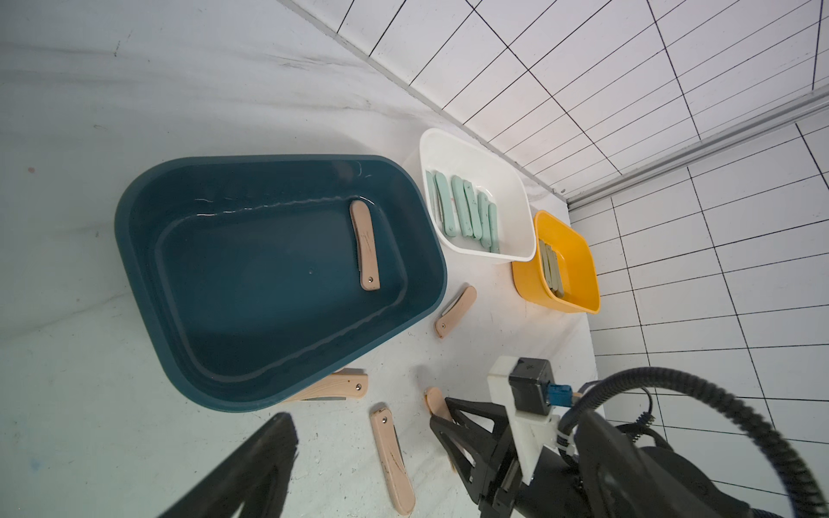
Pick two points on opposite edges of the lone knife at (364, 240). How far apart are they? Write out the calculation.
Physical span ≈ 9.7 cm
Edges: (358, 200), (372, 290)
Span in pixels = √((372 − 358)² + (290 − 200)²) = 91 px
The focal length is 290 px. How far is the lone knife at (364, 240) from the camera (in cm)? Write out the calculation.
Distance from the camera = focal length × physical span ÷ span in pixels = 290 × 9.7 ÷ 91 = 30.9 cm
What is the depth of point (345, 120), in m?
0.369
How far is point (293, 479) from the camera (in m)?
0.242
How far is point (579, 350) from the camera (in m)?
0.659
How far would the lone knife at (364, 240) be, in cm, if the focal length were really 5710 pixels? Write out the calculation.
Distance from the camera = focal length × physical span ÷ span in pixels = 5710 × 9.7 ÷ 91 = 608.6 cm
